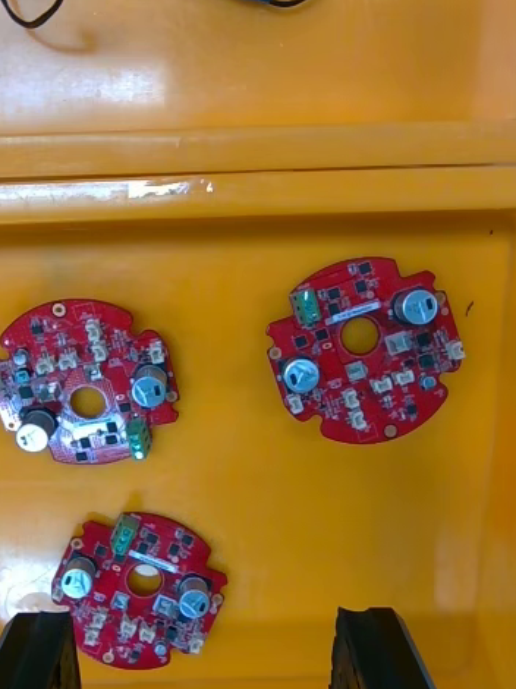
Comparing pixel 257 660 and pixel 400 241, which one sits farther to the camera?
pixel 257 660

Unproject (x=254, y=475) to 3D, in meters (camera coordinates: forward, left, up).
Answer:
(0.307, 0.002, -0.070)

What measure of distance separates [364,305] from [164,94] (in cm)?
13.6

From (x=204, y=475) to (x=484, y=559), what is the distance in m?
0.163

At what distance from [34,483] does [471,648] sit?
269mm

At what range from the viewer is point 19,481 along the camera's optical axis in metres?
0.298

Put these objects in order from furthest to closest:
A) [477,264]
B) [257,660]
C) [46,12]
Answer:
1. [257,660]
2. [477,264]
3. [46,12]

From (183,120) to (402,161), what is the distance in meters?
0.106

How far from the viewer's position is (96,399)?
0.941 ft

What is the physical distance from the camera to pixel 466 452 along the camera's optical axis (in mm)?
314

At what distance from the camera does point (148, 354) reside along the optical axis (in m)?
0.277

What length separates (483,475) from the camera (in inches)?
12.54

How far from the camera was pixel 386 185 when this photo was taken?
217mm

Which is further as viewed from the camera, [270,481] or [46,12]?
[270,481]

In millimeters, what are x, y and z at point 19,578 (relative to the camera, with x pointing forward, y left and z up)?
(312, 135, -133)

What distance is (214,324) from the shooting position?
0.940 feet

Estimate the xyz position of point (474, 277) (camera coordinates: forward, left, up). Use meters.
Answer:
(0.293, -0.106, 0.033)

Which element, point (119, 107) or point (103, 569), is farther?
point (103, 569)

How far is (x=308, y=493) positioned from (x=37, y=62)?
9.85 inches

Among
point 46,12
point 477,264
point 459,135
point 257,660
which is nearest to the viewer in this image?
point 459,135

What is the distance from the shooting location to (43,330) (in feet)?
0.884

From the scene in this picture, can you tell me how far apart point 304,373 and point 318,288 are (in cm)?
4.4

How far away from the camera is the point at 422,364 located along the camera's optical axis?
0.939 feet
